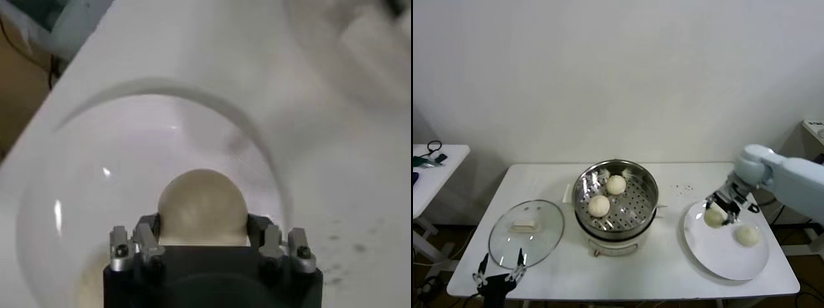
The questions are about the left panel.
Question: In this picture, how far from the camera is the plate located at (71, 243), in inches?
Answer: About 13.2 in.

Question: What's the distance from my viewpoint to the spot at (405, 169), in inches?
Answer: Depth: 15.3 in.

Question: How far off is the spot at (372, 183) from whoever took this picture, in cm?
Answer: Maybe 38.4 cm.

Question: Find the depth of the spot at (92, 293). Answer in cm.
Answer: Maybe 31.5 cm.

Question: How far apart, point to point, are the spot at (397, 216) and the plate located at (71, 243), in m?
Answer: I get 0.440 m.

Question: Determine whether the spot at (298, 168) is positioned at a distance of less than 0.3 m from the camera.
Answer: no

